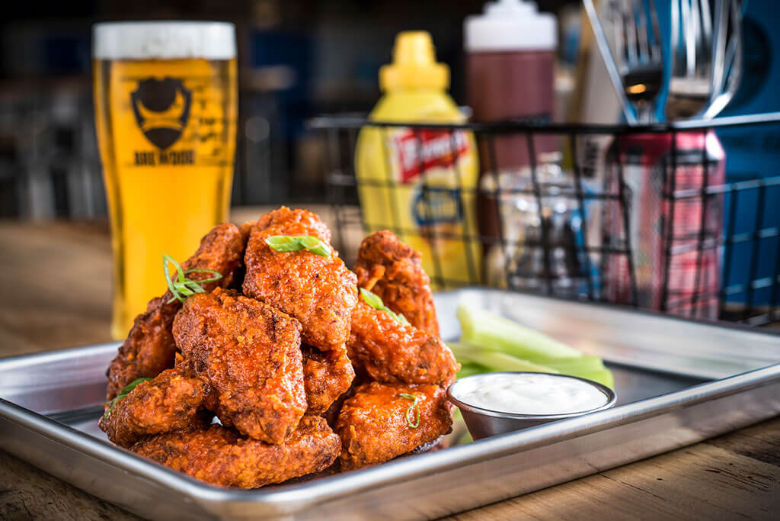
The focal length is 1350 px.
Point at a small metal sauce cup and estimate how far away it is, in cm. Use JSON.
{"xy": [509, 419], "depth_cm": 56.5}
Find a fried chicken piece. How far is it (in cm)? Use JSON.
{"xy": [244, 454], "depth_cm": 53.2}
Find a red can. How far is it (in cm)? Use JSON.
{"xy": [664, 222], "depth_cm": 77.1}
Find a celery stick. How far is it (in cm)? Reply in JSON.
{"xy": [508, 336], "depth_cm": 70.9}
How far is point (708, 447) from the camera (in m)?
0.592
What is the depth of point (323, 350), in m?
0.565
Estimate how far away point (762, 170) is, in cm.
86.0
